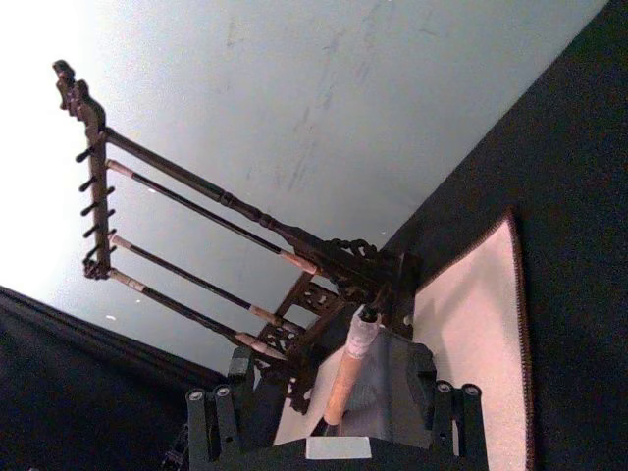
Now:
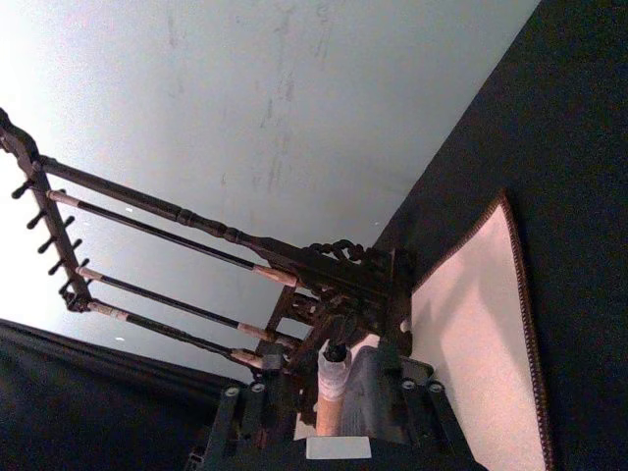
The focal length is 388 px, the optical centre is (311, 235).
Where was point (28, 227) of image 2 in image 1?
[80, 190]
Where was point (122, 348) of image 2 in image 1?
[109, 327]
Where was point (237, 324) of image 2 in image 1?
[249, 306]
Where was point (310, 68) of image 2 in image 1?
[349, 84]
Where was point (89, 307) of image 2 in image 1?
[109, 275]
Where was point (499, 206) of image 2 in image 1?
[505, 221]
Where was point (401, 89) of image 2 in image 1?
[427, 115]
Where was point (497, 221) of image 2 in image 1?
[501, 234]
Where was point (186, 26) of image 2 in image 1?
[245, 33]
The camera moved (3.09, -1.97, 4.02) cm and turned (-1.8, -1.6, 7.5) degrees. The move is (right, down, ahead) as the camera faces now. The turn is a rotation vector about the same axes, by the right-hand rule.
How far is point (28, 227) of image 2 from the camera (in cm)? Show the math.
In image 1: (80, 190)
Lens distortion: small
Without the rotation = (80, 190) rotated by (1.8, 1.6, -7.5) degrees = (89, 208)
Shift in x = 89 - 28 = 61 px
Pixels from centre = 89 - 311 = -222 px
Depth = (focal length · move right - pixels from centre · move ahead) / shift = (388 · 3.09 - (-222) · 4.02) / 61 = (1198.92 - (-892.44)) / 61 = 2091.36 / 61 = 34.3 cm
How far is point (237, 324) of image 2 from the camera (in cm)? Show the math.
In image 1: (249, 306)
Lens distortion: small
Without the rotation = (249, 306) rotated by (1.8, 1.6, -7.5) degrees = (269, 300)
Shift in x = 269 - 237 = 32 px
Pixels from centre = 269 - 311 = -42 px
Depth = (focal length · move right - pixels from centre · move ahead) / shift = (388 · 3.09 - (-42) · 4.02) / 32 = (1198.92 - (-168.84)) / 32 = 1367.76 / 32 = 42.7 cm
